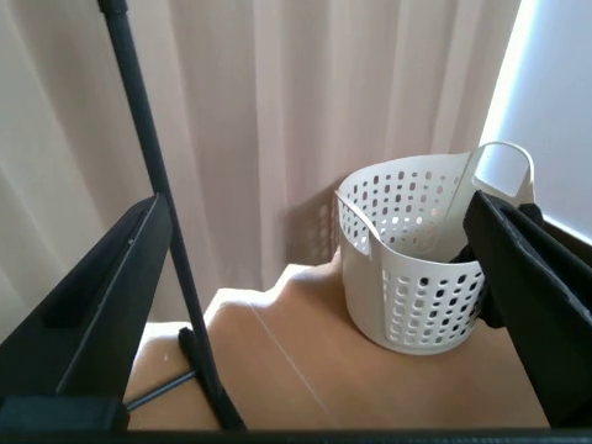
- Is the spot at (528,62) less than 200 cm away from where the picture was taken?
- yes
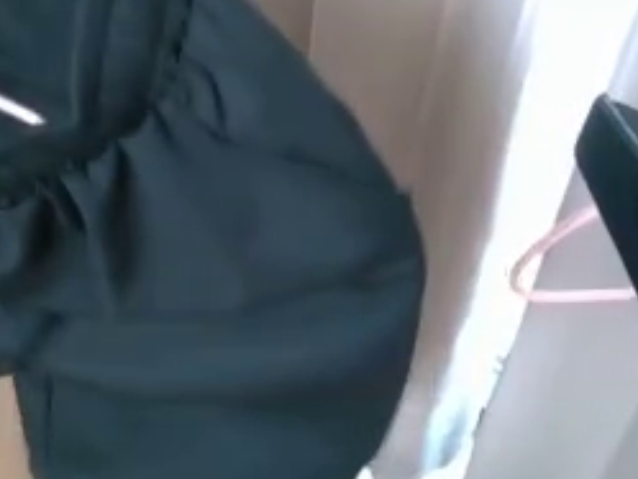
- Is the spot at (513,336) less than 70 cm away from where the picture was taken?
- no
